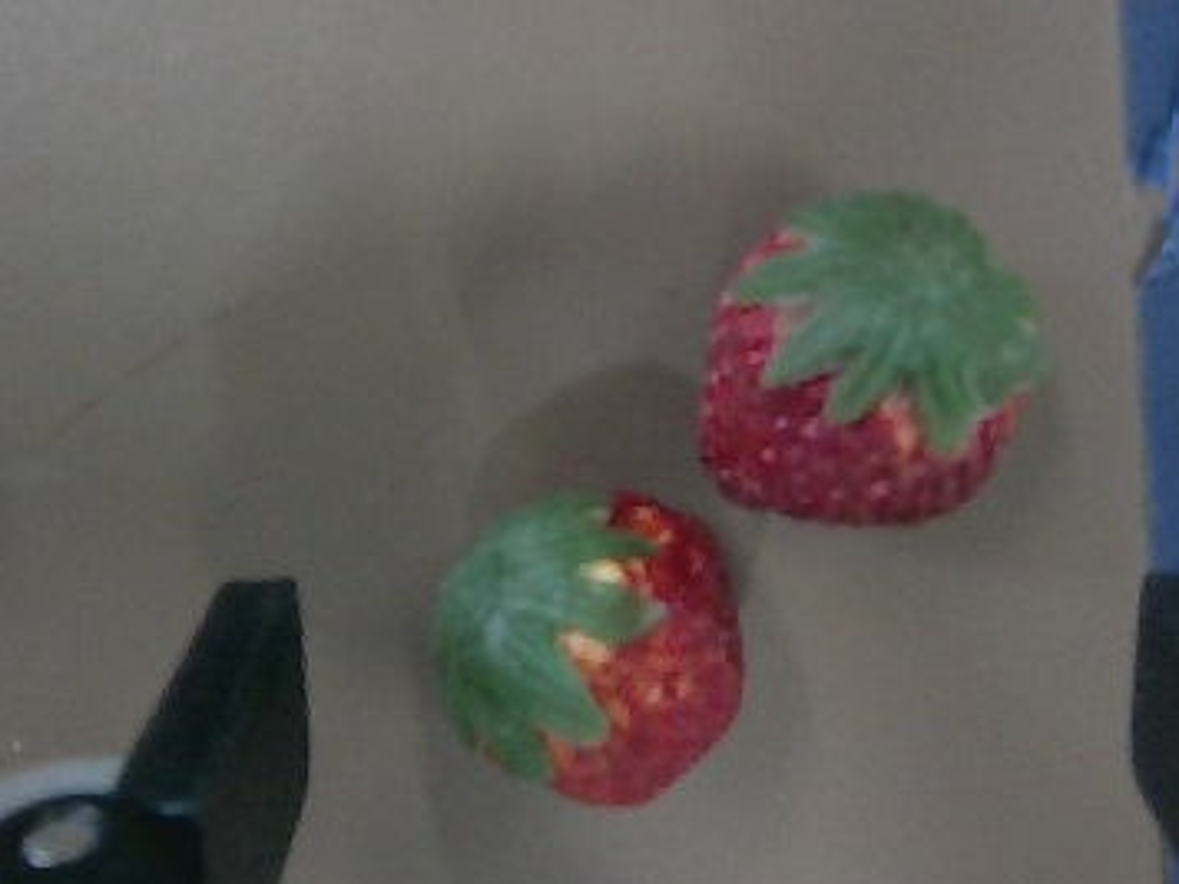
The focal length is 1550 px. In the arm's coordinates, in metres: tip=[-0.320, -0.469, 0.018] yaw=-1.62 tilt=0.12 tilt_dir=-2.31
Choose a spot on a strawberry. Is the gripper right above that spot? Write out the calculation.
Strawberry: at (591, 630)
Spot straight below the gripper: (717, 636)
Gap right in the image: about -0.013 m
Gap up in the image: about 0.006 m
Image right, in the arm's axes = (cos(yaw), sin(yaw)) = (cos(-1.62), sin(-1.62)) = (-0.049, -0.999)
Image up, in the arm's axes = (-sin(yaw), cos(yaw)) = (0.999, -0.049)
Move = gap right * image right + gap up * image up = -0.013 * (-0.049, -0.999) + 0.006 * (0.999, -0.049) = (0.007, 0.013) m
New position = tip + move = (-0.320, -0.469) + (0.007, 0.013) = (-0.313, -0.456) m
Distance to move = sqrt(0.007^2 + 0.013^2) = 0.015 m
Lined up (within 0.02 m)? 0.015 < 0.02, so yes
